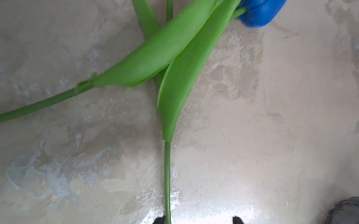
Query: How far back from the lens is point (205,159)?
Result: Approx. 156 millimetres
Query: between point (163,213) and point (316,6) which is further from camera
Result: Point (316,6)
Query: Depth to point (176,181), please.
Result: Approx. 150 millimetres
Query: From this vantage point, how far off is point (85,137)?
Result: Approx. 136 millimetres
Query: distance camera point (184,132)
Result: Approx. 152 millimetres
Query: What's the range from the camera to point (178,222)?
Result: Approx. 150 millimetres
